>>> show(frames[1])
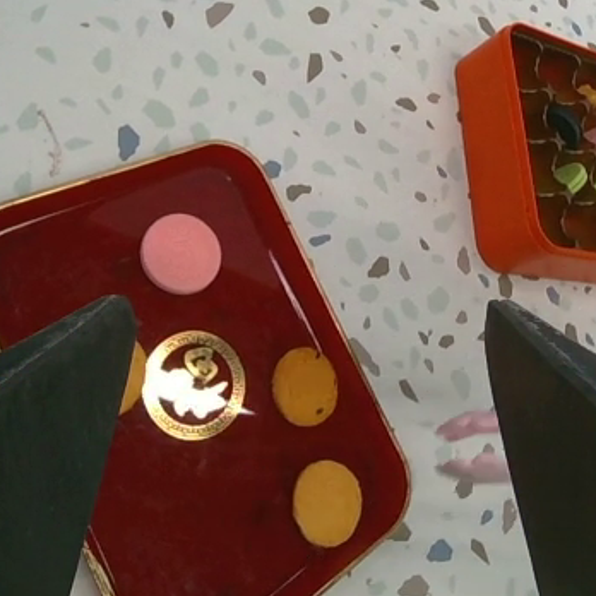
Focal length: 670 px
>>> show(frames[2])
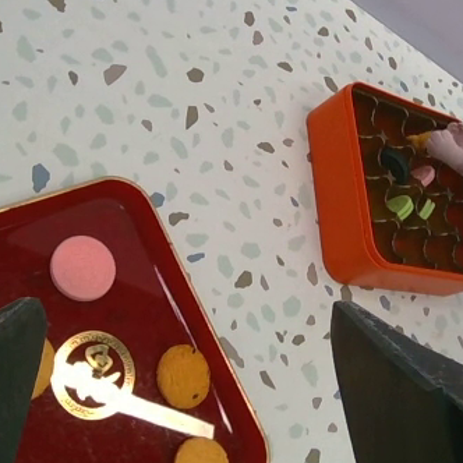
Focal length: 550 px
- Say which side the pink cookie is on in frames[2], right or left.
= left
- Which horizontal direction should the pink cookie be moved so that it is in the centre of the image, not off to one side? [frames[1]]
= right
